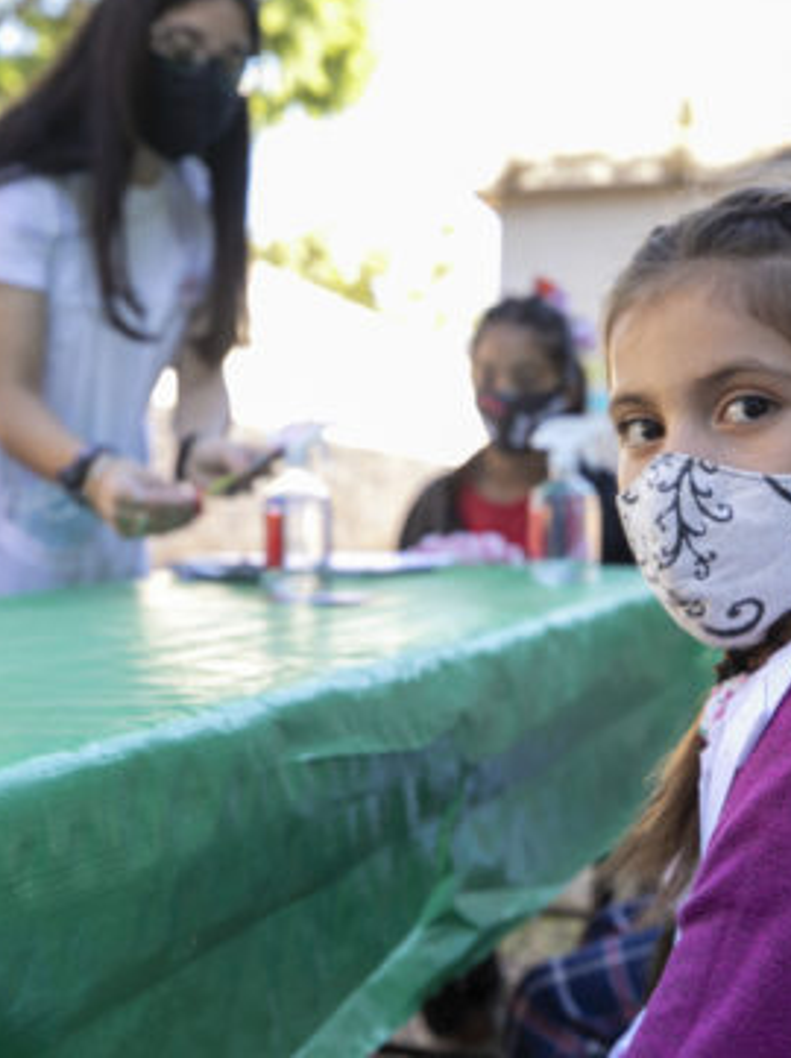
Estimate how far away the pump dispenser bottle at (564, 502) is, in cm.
249.8
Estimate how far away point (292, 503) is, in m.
2.131
